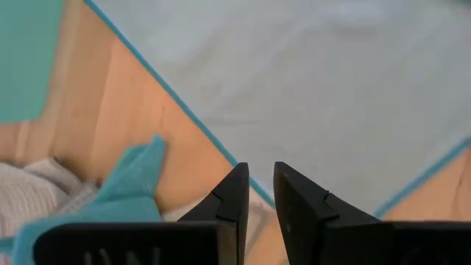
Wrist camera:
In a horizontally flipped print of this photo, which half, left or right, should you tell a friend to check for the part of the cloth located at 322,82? left
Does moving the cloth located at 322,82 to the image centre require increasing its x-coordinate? no
